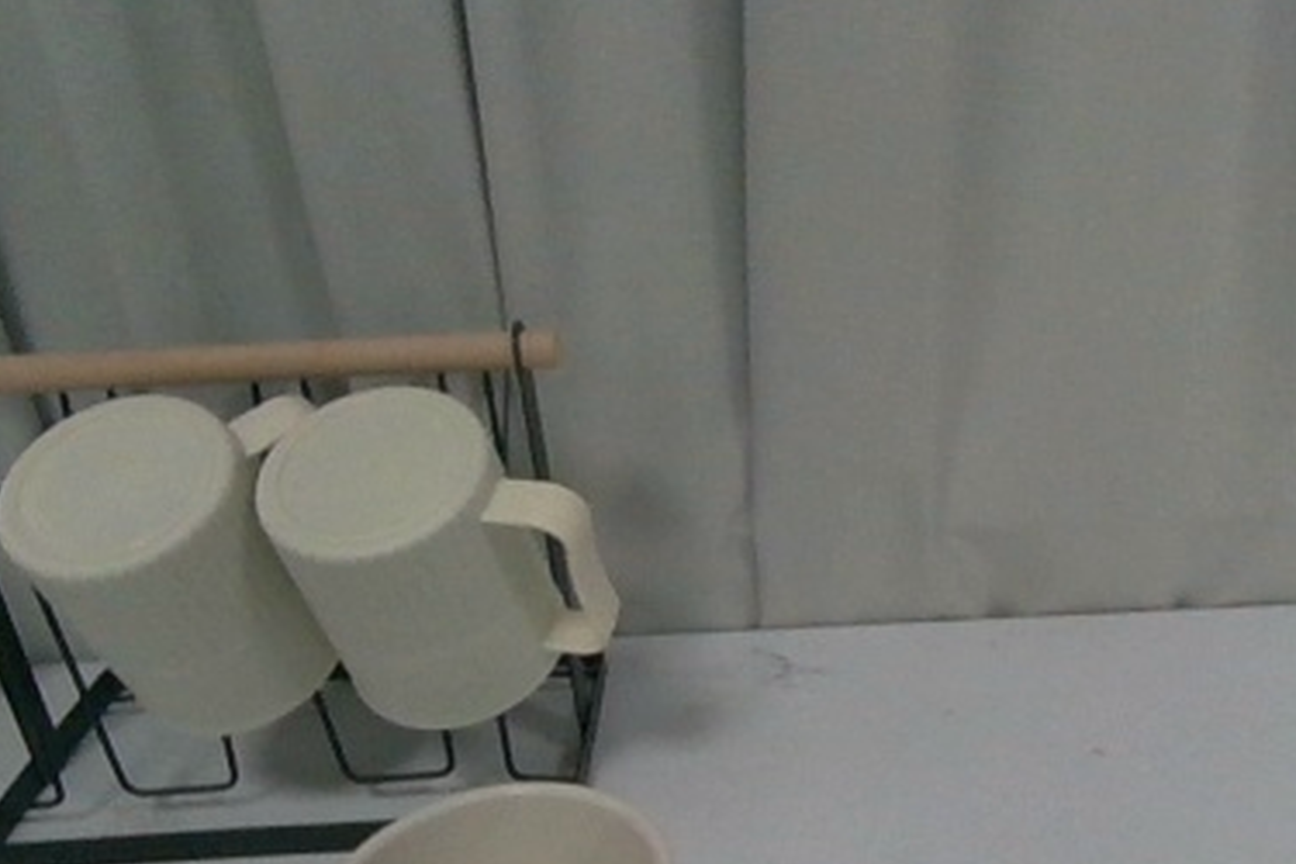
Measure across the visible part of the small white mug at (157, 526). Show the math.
True size ≈ 11.5 cm
Endpoints: (143, 395), (181, 728)
Size in the image = √((181 - 143)² + (728 - 395)²) = 335 px
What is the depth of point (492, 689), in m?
0.483
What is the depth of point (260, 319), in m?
0.544
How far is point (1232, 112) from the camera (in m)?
0.515
